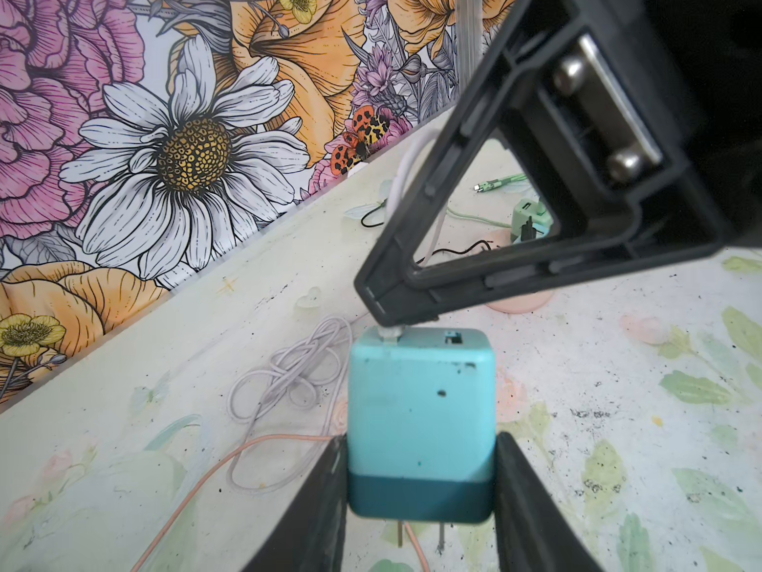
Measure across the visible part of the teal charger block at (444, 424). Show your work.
Physical span ≈ 3.9 cm
Edge pixels: (348, 422), (496, 426)
Span in the image = sqrt((496 - 348)^2 + (426 - 422)^2) = 148 px
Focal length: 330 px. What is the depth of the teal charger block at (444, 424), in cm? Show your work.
Depth = focal length * physical span / span in the image = 330 * 3.9 / 148 = 8.7 cm
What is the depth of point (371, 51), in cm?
57.8
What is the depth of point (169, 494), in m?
0.30
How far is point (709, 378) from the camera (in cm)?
29.4
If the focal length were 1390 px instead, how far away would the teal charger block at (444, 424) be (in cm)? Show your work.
Depth = focal length * physical span / span in the image = 1390 * 3.9 / 148 = 36.6 cm
